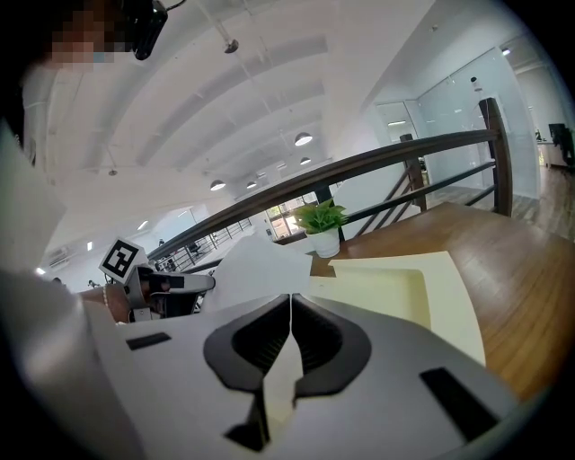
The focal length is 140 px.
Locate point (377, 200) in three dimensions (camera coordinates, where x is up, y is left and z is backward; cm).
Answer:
(43.6, -136.7, -188.0)

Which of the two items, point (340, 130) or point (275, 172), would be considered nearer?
point (340, 130)

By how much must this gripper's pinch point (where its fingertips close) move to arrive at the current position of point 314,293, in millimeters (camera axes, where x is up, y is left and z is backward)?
(-99, -66, -193)

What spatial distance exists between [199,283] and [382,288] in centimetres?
33.1

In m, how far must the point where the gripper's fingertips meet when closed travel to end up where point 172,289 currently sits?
0.181

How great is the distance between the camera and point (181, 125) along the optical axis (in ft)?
7.558

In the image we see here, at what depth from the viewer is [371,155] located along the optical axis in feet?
1.430

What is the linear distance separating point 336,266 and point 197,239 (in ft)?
2.223

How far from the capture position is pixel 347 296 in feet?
0.827

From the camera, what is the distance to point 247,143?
163.38 inches

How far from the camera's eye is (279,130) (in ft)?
13.416

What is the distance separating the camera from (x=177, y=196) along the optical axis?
3909 mm

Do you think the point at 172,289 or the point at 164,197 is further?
the point at 164,197

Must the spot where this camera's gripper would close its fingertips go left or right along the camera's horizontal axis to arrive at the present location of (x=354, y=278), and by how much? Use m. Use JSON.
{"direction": "right", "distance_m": 0.151}

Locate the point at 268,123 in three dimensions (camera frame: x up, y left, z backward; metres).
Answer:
(3.258, 0.672, -3.559)

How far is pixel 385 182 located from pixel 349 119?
2.285 m

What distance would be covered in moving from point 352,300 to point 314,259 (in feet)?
0.732

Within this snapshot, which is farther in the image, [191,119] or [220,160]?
[220,160]

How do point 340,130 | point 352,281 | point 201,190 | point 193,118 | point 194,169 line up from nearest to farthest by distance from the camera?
point 352,281
point 193,118
point 340,130
point 194,169
point 201,190

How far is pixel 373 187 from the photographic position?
73.33 inches

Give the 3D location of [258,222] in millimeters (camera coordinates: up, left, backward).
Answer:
(268, 1313, -5548)

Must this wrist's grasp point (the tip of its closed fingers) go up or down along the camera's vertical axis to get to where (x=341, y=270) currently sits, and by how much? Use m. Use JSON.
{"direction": "down", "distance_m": 0.044}

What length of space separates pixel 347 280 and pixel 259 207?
0.419 meters

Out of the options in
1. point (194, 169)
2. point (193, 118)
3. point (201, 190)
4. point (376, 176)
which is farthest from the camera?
point (201, 190)

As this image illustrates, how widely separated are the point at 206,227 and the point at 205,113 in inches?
144.47

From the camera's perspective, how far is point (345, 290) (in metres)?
0.270

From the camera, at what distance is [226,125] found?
305.1 cm
